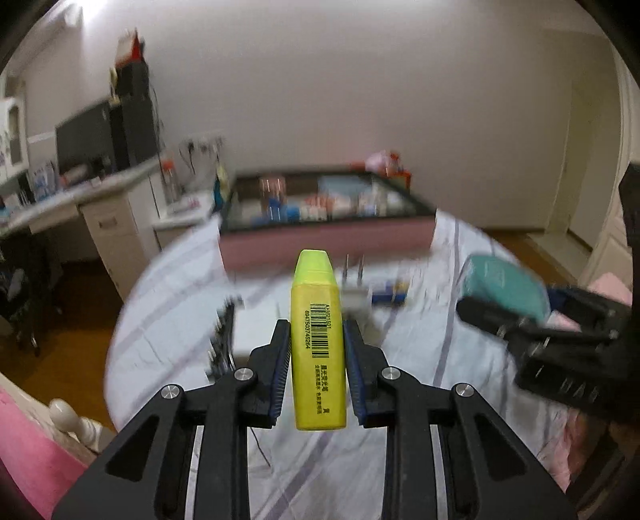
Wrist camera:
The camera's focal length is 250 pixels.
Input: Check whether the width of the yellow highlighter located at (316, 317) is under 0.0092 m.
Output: no
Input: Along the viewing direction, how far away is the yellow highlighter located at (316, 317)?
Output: around 0.110 m
